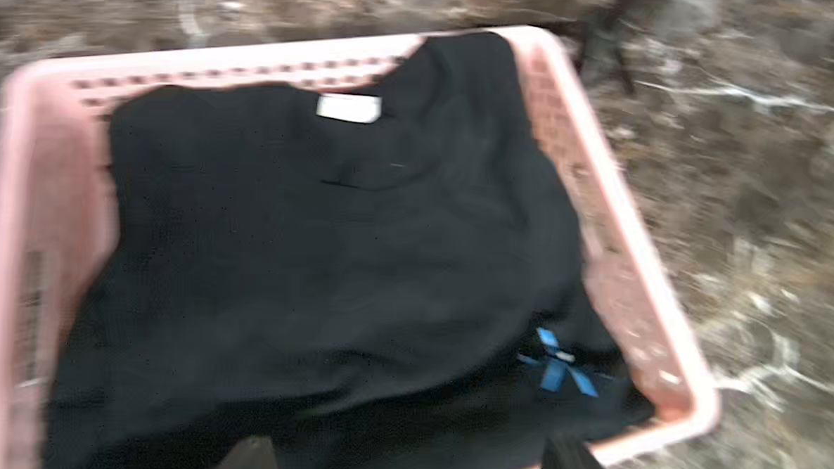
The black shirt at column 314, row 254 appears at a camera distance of 27.4 centimetres.
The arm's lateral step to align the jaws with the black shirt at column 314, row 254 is 5.5 centimetres left.
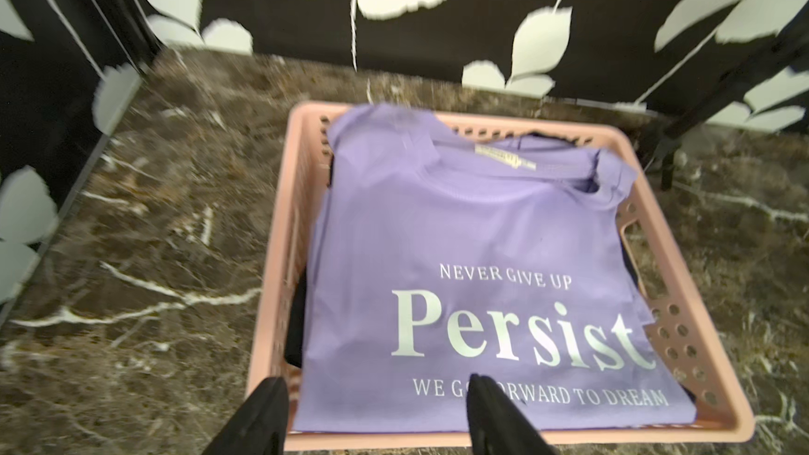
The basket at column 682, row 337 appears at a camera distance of 24.9 centimetres.
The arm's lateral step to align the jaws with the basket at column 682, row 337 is 24.3 centimetres right.
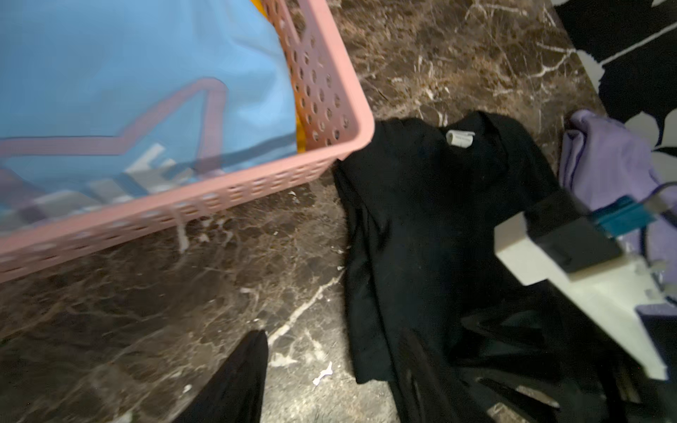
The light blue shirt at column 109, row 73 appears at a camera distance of 14.8 centimetres.
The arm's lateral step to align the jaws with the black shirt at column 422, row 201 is 9.0 centimetres right.
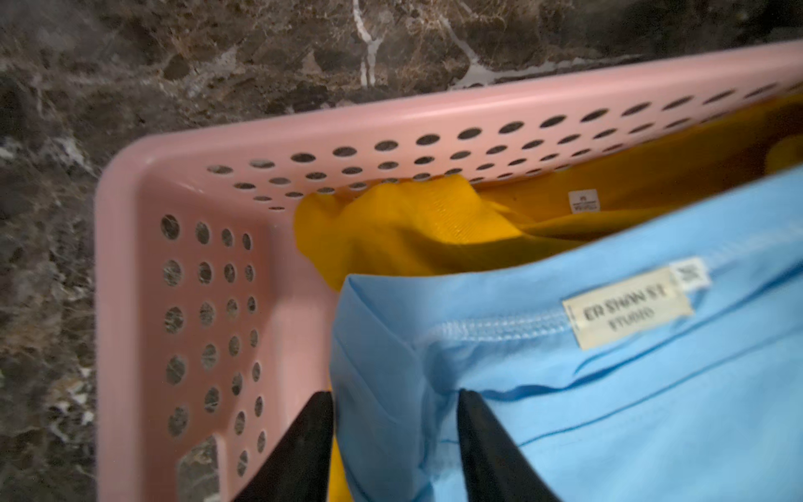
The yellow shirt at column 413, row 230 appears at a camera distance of 11.9 centimetres.
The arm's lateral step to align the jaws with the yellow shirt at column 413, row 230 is 0.7 centimetres right.
